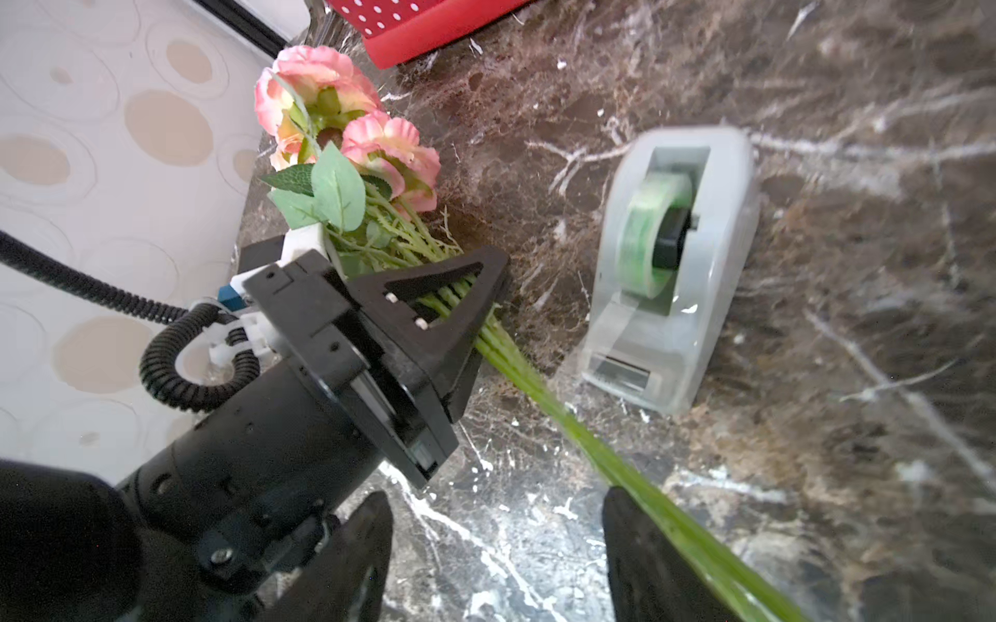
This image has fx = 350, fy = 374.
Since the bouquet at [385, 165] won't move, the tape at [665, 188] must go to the left in the image to meet it.
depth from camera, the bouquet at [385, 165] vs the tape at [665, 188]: farther
